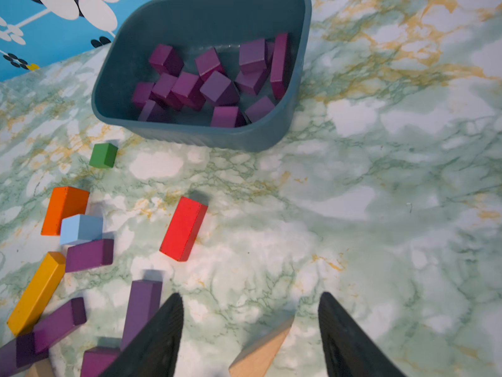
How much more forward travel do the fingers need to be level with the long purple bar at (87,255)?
0.123 metres
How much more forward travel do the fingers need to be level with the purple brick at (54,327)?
0.080 metres
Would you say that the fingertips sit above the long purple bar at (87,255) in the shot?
No
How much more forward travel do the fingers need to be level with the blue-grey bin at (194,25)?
0.268 metres
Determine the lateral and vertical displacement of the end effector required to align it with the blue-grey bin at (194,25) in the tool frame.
Left by 0.069 metres; up by 0.138 metres
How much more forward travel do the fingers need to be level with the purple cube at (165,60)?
0.259 metres
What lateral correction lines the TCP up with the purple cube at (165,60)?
Left by 0.110 metres
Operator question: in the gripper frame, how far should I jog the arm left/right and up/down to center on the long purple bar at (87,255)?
Left by 0.188 metres; down by 0.094 metres
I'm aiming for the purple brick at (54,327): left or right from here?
Left
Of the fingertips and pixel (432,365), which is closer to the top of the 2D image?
The fingertips
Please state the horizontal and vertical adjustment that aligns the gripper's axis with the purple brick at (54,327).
Left by 0.216 metres; down by 0.153 metres
